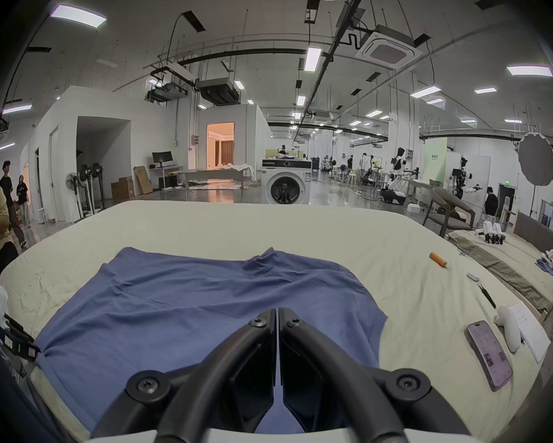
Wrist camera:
The point at (x=313, y=287) — depth? Answer in a sentence. Answer: The camera sees the point at (x=313, y=287) at a depth of 13.0 in.
For the point at (x=269, y=267) and the point at (x=195, y=80), whose distance to the camera is larger? Answer in a sentence. Answer: Checking the point at (x=269, y=267) against the point at (x=195, y=80), the farther from the camera turns out to be the point at (x=195, y=80).
The point at (x=248, y=235) farther than the point at (x=148, y=263) by? Answer in a sentence. Answer: The depth gap between the point at (x=148, y=263) and the farther point at (x=248, y=235) is 8.2 in.
What's the z-distance of the point at (x=404, y=312) from the camera? Answer in a sentence. Answer: From the lens, the point at (x=404, y=312) is about 10.4 in away.
What's the depth of the point at (x=238, y=291) in this frame? Answer in a sentence. Answer: The point at (x=238, y=291) lies at roughly 12.9 in from the camera.
Tell me how far it is between the point at (x=313, y=287) and the point at (x=269, y=267). Reply in plain English. Answer: Straight-line distance, the point at (x=313, y=287) to the point at (x=269, y=267): 4.0 in.
What's the straight distance from the point at (x=404, y=312) over to the point at (x=248, y=235)? Answer in a sentence. Answer: The 3D distance between the point at (x=404, y=312) and the point at (x=248, y=235) comes to 19.4 in.
